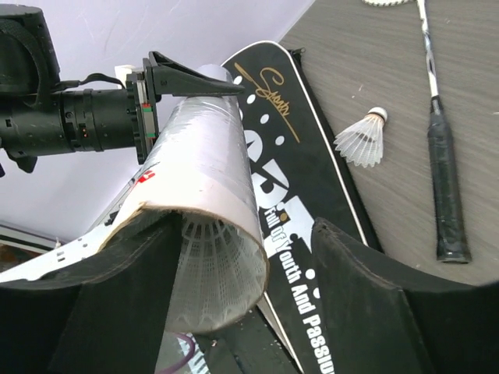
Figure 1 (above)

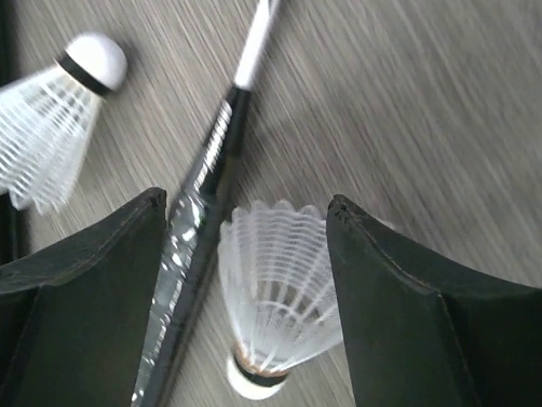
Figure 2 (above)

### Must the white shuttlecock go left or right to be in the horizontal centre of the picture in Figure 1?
Left

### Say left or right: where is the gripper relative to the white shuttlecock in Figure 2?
Right

